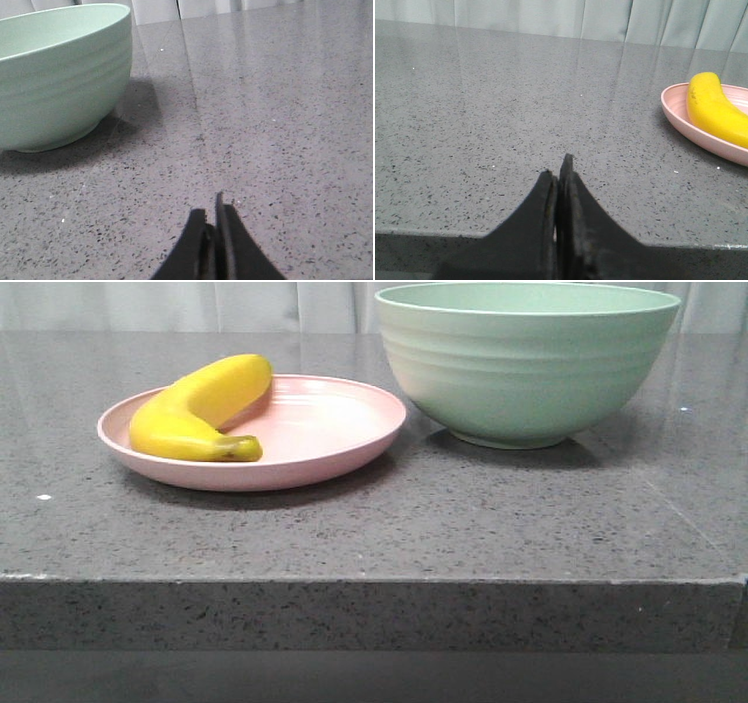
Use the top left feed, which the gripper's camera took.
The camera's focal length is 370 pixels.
1. Would the tool's pointing direction hit within 50 mm of the green bowl at (45, 77)?
no
2. If I'm looking through this camera, how far away is the green bowl at (45, 77)? Answer in a sentence.
The distance from the camera to the green bowl at (45, 77) is 256 mm.
